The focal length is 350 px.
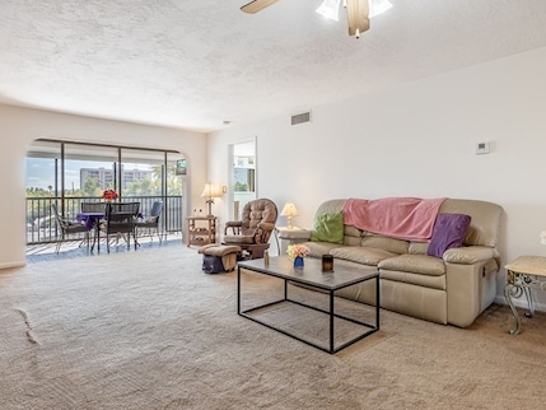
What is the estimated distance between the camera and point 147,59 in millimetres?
3541

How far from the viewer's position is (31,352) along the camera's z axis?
2647 mm

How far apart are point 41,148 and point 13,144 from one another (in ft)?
6.63

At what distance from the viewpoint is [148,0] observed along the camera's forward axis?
2.46 metres

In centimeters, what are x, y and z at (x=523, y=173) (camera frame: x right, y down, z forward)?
(253, -32, 339)

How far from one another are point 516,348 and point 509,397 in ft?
2.54

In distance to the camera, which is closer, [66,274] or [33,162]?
[66,274]

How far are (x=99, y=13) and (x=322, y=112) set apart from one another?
11.3ft

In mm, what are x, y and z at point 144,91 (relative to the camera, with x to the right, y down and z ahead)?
(-1703, -1527, 4645)

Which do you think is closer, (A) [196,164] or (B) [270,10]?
(B) [270,10]

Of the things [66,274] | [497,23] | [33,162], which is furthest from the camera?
[33,162]

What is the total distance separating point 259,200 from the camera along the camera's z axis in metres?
6.12

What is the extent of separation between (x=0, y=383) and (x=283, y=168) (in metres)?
4.62

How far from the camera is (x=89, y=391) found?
213 cm

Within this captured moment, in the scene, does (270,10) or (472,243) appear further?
(472,243)

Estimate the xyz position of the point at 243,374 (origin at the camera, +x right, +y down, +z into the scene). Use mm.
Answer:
(-182, 1083, 2270)

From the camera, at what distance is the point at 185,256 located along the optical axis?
638 cm

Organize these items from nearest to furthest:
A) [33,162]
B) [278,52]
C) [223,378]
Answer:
[223,378]
[278,52]
[33,162]

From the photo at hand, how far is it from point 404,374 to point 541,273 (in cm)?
141

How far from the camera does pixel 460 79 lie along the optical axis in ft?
12.5

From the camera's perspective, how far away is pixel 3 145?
18.0 feet

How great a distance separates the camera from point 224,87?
14.7 ft

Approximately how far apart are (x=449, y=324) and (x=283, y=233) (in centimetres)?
224
